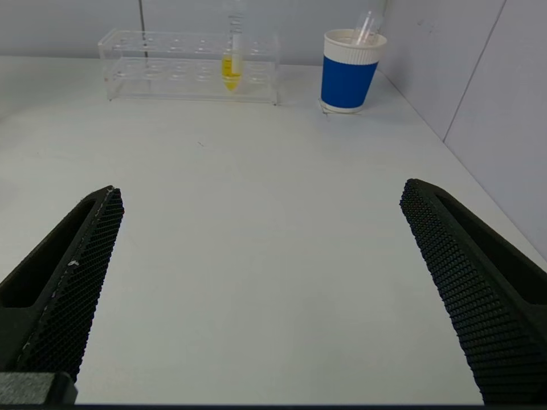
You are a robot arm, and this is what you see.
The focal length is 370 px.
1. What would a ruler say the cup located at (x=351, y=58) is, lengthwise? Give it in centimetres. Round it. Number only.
11
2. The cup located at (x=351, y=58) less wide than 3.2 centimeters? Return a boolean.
false
